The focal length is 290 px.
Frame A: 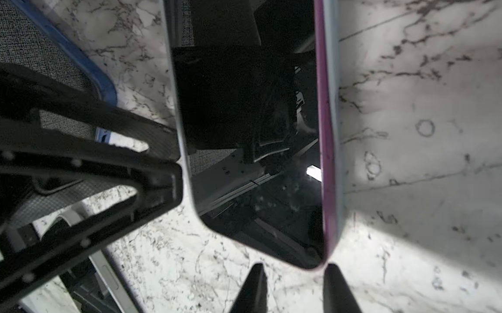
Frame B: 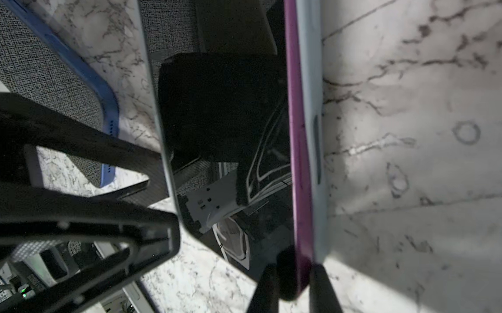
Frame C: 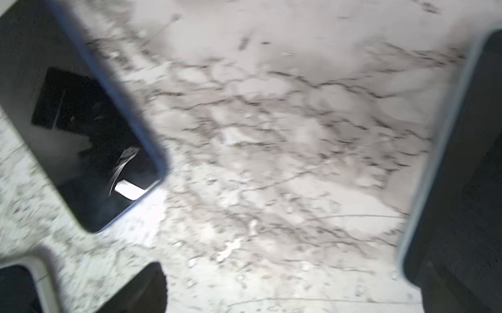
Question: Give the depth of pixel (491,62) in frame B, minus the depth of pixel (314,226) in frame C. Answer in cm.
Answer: -13.4 cm.

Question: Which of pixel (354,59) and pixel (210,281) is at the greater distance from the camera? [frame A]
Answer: Pixel (210,281).

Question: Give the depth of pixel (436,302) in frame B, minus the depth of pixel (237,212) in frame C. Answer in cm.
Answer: -11.4 cm.

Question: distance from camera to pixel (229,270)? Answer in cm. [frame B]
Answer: ~15.2 cm.

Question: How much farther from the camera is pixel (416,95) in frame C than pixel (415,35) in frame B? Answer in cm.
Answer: 9.9 cm.

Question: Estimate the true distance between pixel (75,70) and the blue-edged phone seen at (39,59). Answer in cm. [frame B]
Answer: ~3.9 cm.

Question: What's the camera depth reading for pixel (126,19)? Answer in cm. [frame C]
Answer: ~20.1 cm.

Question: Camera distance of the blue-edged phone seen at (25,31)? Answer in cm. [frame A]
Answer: ~18.9 cm.

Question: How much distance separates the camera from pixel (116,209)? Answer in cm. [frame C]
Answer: ~21.2 cm.

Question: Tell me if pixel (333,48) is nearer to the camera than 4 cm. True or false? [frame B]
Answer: False.

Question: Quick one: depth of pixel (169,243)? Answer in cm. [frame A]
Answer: ~19.0 cm.

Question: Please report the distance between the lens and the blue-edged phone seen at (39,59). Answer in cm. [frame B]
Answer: ~18.4 cm.

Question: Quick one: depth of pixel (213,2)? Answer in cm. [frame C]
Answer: ~18.4 cm.

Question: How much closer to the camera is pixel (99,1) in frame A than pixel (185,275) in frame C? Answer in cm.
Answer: 5.8 cm.

